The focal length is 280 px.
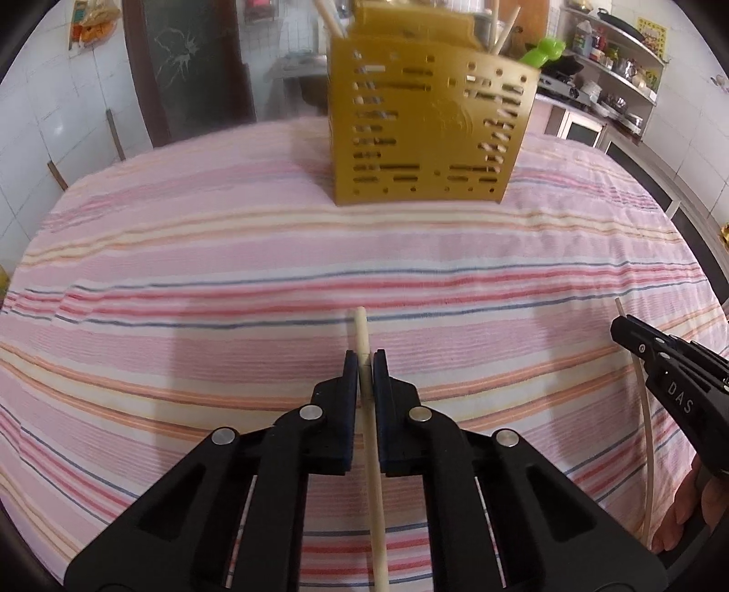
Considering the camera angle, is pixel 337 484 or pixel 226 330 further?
pixel 226 330

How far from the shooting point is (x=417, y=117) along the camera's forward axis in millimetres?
161

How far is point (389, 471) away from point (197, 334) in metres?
0.131

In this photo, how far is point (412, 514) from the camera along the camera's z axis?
0.093 meters

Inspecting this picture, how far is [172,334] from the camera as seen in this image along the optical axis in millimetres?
139

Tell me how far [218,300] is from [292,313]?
49mm

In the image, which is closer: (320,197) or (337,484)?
(337,484)

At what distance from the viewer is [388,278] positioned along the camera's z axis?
16.7 cm

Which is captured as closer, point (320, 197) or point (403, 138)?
point (403, 138)

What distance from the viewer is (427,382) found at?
130 mm

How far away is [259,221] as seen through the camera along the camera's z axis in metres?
0.196

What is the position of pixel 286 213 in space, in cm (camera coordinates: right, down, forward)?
(-5.9, -5.8, 20.2)

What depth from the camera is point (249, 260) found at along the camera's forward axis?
0.568 ft

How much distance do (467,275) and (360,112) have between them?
0.125m

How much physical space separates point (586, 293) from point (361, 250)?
17.3 cm

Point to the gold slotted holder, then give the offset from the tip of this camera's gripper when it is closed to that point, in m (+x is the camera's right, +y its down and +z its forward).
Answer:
(428, 118), offset (0.043, -0.151, 0.032)

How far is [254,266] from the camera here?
171 millimetres

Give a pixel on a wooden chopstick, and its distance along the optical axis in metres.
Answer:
(361, 327), 0.138 metres

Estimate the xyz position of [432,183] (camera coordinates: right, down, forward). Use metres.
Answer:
(0.054, -0.085, 0.208)
